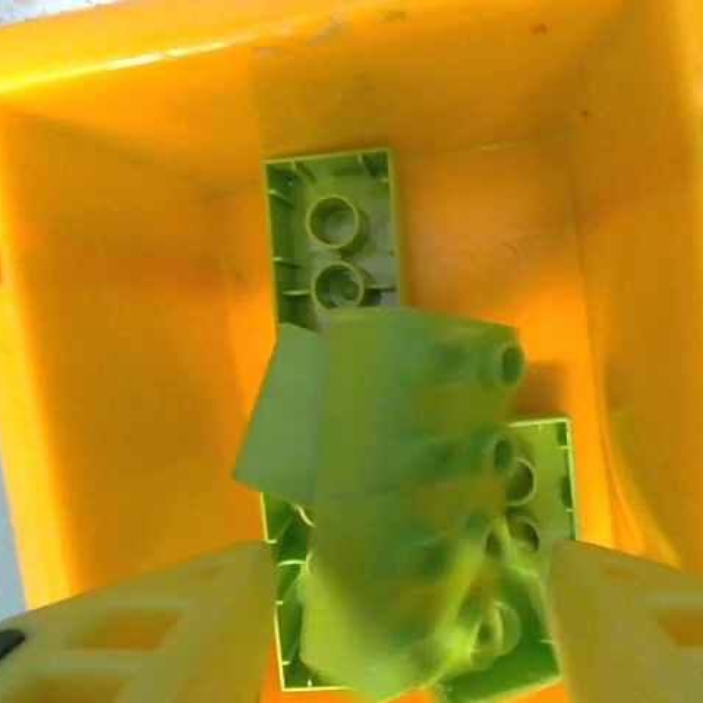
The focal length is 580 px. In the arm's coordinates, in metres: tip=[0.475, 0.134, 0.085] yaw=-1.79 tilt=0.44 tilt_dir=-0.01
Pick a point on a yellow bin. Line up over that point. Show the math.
Yellow bin: pixel (109, 324)
Spot straight below the gripper: (410, 570)
Error right in the picture: about -0.057 m
Error up in the picture: about 0.041 m
Picture right, in the arm's axes = (cos(yaw), sin(yaw)) = (cos(-1.79), sin(-1.79)) = (-0.217, -0.976)
Picture up, in the arm's axes = (-sin(yaw), cos(yaw)) = (0.976, -0.217)
Move = error right * picture right + error up * picture up = -0.057 * (-0.217, -0.976) + 0.041 * (0.976, -0.217) = (0.052, 0.047) m
New position = tip + move = (0.475, 0.134) + (0.052, 0.047) = (0.527, 0.181) m
Distance to move = sqrt(0.052^2 + 0.047^2) = 0.070 m
Lined up to begin with (within 0.02 m)? 0.070 >= 0.02, so no
